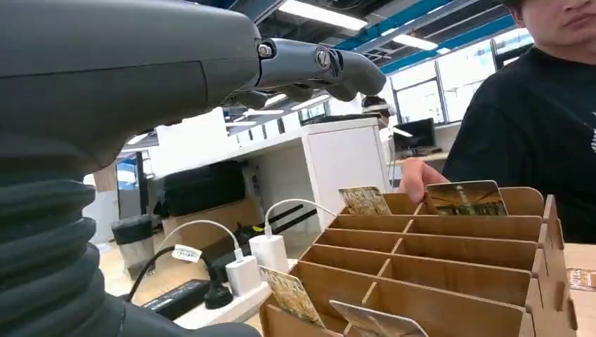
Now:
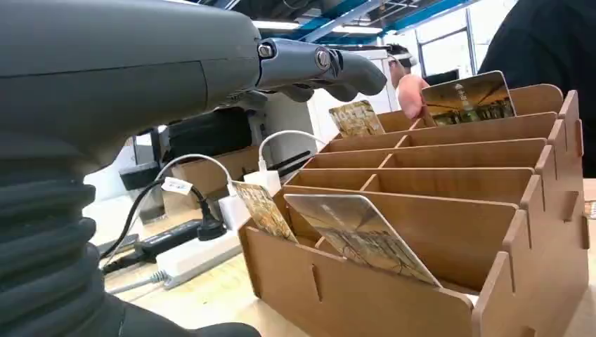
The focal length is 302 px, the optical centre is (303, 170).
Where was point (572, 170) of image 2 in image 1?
[557, 262]
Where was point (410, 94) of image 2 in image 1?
[413, 181]
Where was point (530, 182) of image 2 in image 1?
[530, 285]
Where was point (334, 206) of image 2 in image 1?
[382, 320]
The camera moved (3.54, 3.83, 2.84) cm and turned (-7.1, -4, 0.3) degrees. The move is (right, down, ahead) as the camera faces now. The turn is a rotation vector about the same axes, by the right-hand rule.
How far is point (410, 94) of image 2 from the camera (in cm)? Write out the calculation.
Same point in image 1: (413, 181)
Lens distortion: small
Without the rotation = (413, 181) rotated by (7.1, 4, -0.3) degrees = (438, 143)
Shift in y = 143 - 94 = 49 px
Pixels from centre = 143 - 170 = -27 px
Depth = (focal length · move down - pixels from centre · move ahead) / shift = (302 · 3.83 - (-27) · 2.84) / 49 = (1156.66 - (-76.68)) / 49 = 1233.34 / 49 = 25.2 cm
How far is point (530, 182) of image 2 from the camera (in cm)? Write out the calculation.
Same point in image 1: (530, 285)
Lens distortion: small
Without the rotation = (530, 285) rotated by (7.1, 4, -0.3) degrees = (555, 248)
Shift in y = 248 - 182 = 66 px
Pixels from centre = 248 - 170 = 78 px
Depth = (focal length · move down - pixels from centre · move ahead) / shift = (302 · 3.83 - 78 · 2.84) / 66 = (1156.66 - 221.52) / 66 = 935.14 / 66 = 14.2 cm
